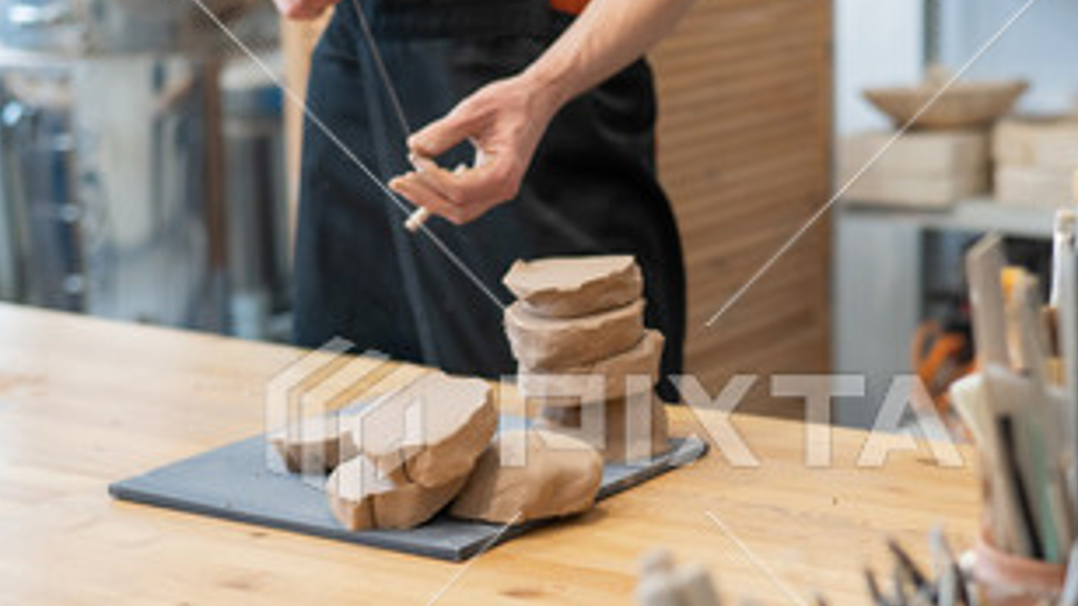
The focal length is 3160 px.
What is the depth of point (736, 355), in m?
4.649
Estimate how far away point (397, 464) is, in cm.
238.9
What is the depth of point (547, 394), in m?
2.544
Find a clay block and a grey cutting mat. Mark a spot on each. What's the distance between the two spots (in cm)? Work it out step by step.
Clay block: pixel (530, 481), depth ≈ 241.5 cm
Grey cutting mat: pixel (306, 506), depth ≈ 248.3 cm
Difference across the image ≈ 17.9 cm
Depth difference = 248.3 - 241.5 = 6.8 cm
Straight-line distance = √(difference across the image² + depth difference²) = √(17.9² + 6.8²) = 19.1 cm
